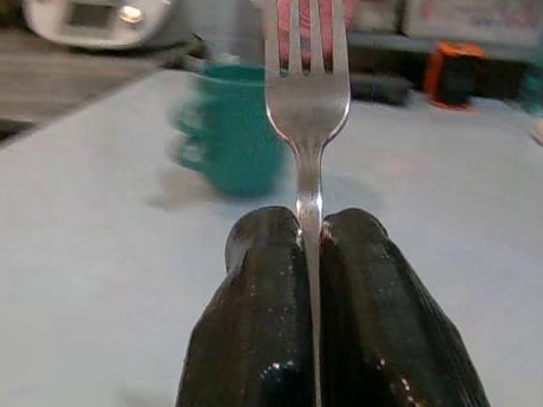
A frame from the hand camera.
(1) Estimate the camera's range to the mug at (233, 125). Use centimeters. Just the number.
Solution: 35
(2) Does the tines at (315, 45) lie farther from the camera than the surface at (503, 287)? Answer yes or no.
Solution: no
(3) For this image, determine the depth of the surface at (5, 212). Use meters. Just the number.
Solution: 0.35
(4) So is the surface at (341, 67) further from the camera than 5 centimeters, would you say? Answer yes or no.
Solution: yes
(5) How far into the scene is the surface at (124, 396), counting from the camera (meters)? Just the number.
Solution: 0.21
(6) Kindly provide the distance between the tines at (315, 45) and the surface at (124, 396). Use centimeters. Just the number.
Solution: 17
